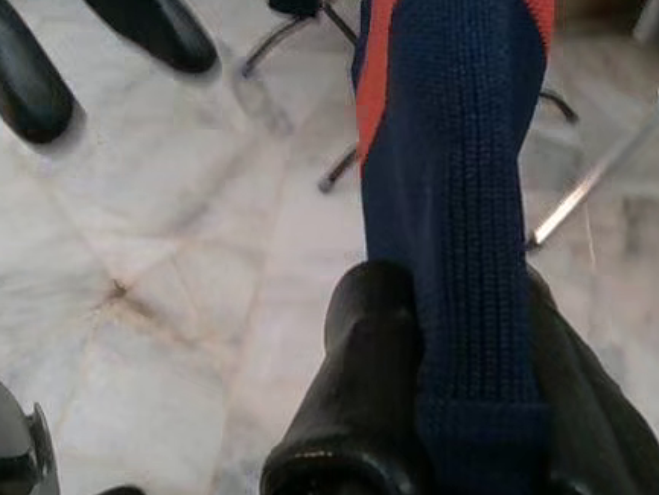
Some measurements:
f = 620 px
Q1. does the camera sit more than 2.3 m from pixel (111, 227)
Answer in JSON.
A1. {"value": false}

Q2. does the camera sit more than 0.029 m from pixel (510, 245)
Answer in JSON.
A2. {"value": true}

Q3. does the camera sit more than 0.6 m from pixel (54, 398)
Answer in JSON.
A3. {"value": true}

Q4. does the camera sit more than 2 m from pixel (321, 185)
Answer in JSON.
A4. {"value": false}

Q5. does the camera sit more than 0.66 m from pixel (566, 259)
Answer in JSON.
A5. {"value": true}

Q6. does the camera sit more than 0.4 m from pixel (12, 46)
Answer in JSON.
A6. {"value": false}

